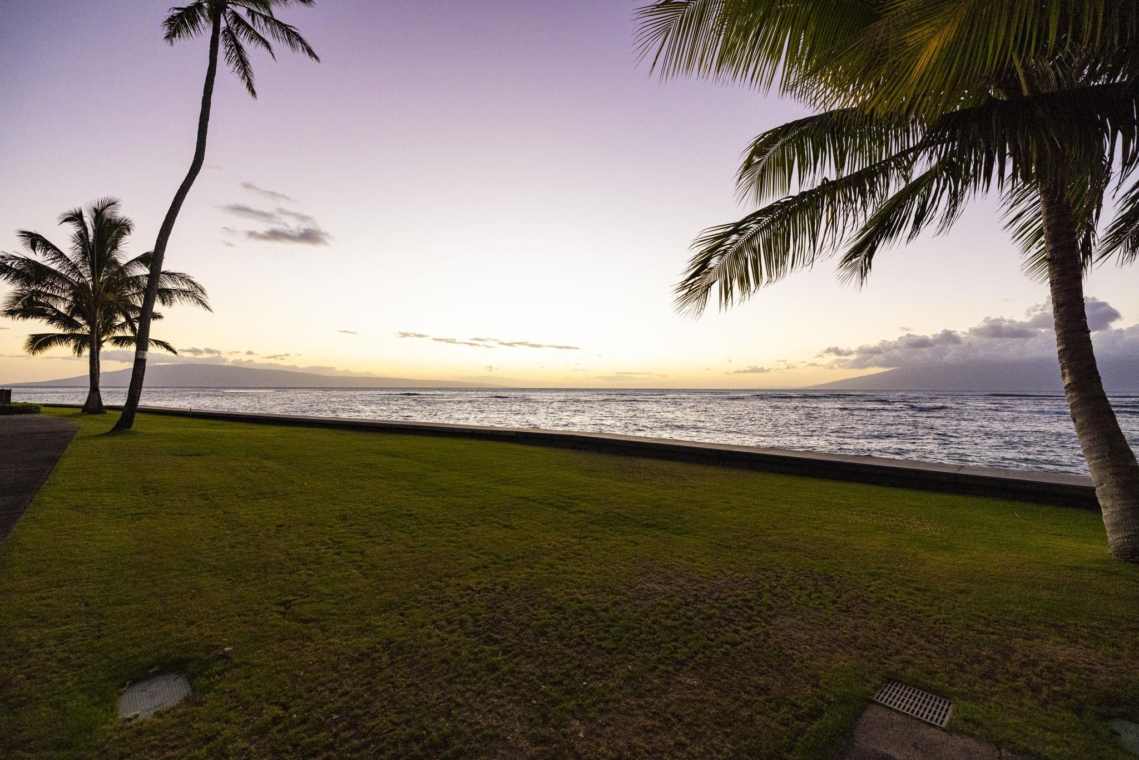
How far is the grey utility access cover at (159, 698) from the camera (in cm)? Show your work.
Opposite edges: (118, 708), (189, 683)
True size: about 35.0 cm
Size in the image = sqrt((189 - 118)^2 + (708 - 683)^2) = 75 px
Focal length: about 480 px
Depth = focal length * true size / size in the image = 480 * 35.0 / 75 = 224.0 cm
